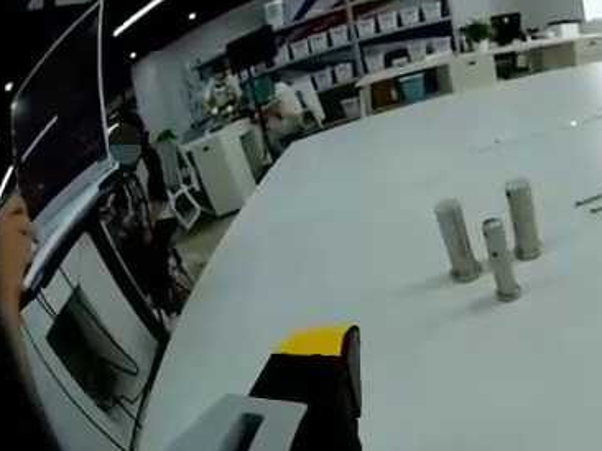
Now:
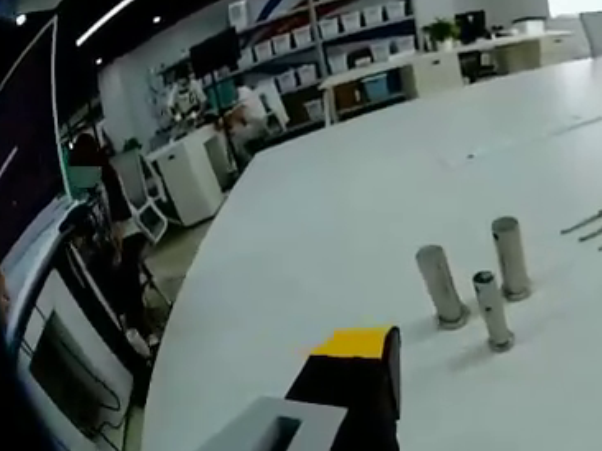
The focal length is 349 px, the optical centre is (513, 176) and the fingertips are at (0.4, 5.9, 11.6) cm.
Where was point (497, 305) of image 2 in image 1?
[504, 257]
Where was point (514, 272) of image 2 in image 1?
[525, 234]
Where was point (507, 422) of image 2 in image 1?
[507, 364]
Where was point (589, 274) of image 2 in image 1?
[598, 240]
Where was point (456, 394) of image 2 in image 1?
[464, 337]
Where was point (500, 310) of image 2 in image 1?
[508, 258]
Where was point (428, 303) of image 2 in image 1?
[445, 261]
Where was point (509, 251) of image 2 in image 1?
[520, 213]
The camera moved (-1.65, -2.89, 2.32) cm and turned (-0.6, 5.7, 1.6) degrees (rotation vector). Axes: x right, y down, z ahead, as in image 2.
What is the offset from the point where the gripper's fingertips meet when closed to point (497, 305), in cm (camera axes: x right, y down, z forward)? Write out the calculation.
Match in image 1: (504, 257)
Lens distortion: too large to triangulate
Estimated depth ≈ 20.1 cm
Right of the camera ≈ -1.0 cm
Down from the camera ≈ 7.8 cm
Offset = (right, down, depth) − fingertips = (-1.0, 7.8, 20.1) − (0.4, 5.9, 11.6) = (-1.4, 1.9, 8.5) cm
Would closing now pinch that exact spot? no
